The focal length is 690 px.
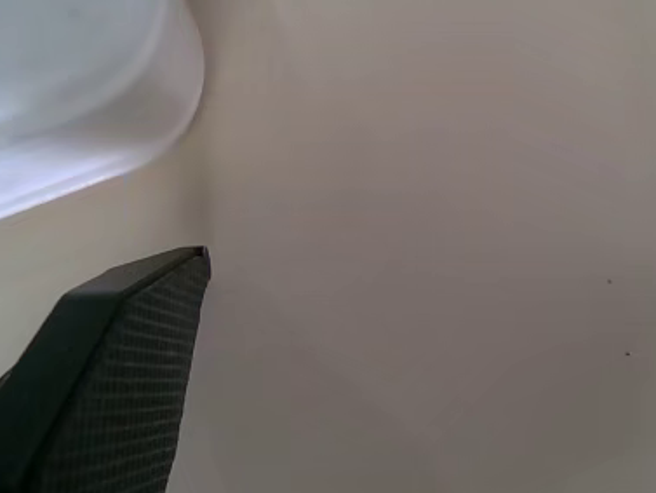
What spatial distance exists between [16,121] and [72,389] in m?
0.044

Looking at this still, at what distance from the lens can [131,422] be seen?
7.6cm

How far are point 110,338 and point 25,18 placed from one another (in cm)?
4.8

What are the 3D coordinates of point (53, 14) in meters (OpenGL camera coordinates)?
(-0.036, 0.030, -0.091)

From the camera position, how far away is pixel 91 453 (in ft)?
0.220

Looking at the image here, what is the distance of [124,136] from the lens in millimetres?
101

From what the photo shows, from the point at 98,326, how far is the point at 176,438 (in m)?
0.027

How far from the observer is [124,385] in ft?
0.241

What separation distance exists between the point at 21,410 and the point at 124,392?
1.2cm

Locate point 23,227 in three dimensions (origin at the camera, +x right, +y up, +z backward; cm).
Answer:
(-4.8, 0.3, -11.2)

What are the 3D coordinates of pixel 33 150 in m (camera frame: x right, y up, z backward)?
(-0.041, 0.013, -0.098)

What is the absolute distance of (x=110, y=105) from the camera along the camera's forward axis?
94 millimetres

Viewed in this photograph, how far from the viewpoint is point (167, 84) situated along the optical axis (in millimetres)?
99

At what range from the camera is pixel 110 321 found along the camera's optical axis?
7.2 centimetres

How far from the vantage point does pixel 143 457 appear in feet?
0.259

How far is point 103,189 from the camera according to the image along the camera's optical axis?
11.2 centimetres
